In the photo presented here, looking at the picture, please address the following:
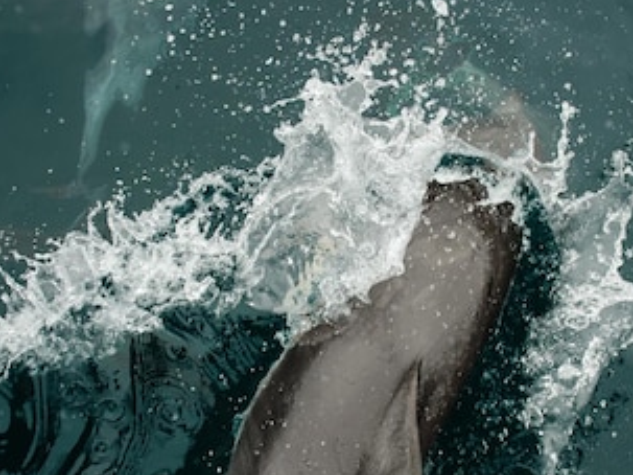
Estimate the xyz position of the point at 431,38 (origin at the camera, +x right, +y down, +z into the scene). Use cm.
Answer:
(95, -163, 808)

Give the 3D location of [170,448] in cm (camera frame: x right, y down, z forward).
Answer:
(-94, 135, 618)

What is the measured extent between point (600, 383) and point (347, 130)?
2594 millimetres

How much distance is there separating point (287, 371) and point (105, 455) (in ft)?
4.25

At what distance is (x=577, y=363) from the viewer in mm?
6755

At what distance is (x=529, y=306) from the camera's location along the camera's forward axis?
22.6 feet

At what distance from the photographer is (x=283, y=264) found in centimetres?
677

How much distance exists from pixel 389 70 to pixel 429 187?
4.37ft

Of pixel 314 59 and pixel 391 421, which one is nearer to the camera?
pixel 391 421

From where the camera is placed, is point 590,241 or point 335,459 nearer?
point 335,459

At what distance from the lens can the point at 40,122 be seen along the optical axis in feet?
24.6

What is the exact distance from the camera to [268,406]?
5851 mm

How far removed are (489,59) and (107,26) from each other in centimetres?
314

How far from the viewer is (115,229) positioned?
22.6ft

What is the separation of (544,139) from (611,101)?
0.77 meters

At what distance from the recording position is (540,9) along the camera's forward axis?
8.42 metres

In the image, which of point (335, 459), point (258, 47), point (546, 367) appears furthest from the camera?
point (258, 47)

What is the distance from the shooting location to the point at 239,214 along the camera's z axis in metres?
7.03

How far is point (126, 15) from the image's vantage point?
810 centimetres

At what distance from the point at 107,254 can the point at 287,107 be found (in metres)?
1.80

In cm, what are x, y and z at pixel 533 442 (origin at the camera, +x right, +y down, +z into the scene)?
(147, 138, 640)

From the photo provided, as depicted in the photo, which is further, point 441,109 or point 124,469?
point 441,109

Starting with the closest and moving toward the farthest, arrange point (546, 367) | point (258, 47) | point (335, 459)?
point (335, 459)
point (546, 367)
point (258, 47)
